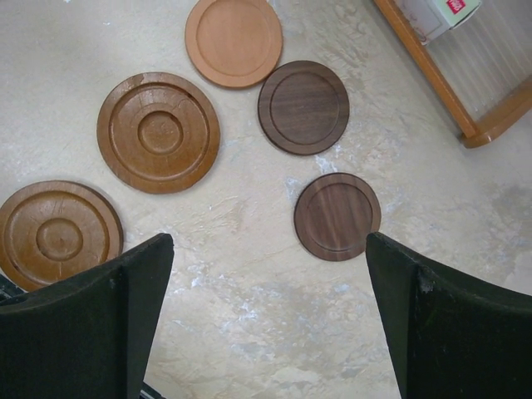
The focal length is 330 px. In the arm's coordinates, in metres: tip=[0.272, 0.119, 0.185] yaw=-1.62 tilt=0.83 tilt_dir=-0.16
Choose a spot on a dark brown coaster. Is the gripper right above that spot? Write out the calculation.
Dark brown coaster: at (338, 208)
Spot straight below the gripper: (249, 207)
Gap right in the image ≈ 0.089 m
Gap up in the image ≈ -0.002 m
Image right, in the arm's axes = (cos(yaw), sin(yaw)) = (cos(-1.62), sin(-1.62)) = (-0.049, -0.999)
Image up, in the arm's axes = (-sin(yaw), cos(yaw)) = (0.999, -0.049)
Move = gap right × image right + gap up × image up = 0.089 × (-0.049, -0.999) + (-0.002) × (0.999, -0.049) = (-0.006, -0.089) m
New position = tip + move = (0.272, 0.119) + (-0.006, -0.089) = (0.266, 0.030) m
Distance to move = √((-0.006)² + (-0.089)²) = 0.089 m
Lined up (within 0.02 m)? 0.089 ≥ 0.02, so no
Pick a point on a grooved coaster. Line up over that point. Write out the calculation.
Grooved coaster: at (158, 122)
Spot straight below the gripper: (249, 207)
Gap right in the image ≈ -0.084 m
Gap up in the image ≈ 0.080 m
Image right, in the arm's axes = (cos(yaw), sin(yaw)) = (cos(-1.62), sin(-1.62)) = (-0.049, -0.999)
Image up, in the arm's axes = (-sin(yaw), cos(yaw)) = (0.999, -0.049)
Move = gap right × image right + gap up × image up = -0.084 × (-0.049, -0.999) + 0.080 × (0.999, -0.049) = (0.084, 0.080) m
New position = tip + move = (0.272, 0.119) + (0.084, 0.080) = (0.356, 0.199) m
Distance to move = √(0.084² + 0.080²) = 0.116 m
Lined up before the move (within 0.02 m)? 0.116 ≥ 0.02, so no
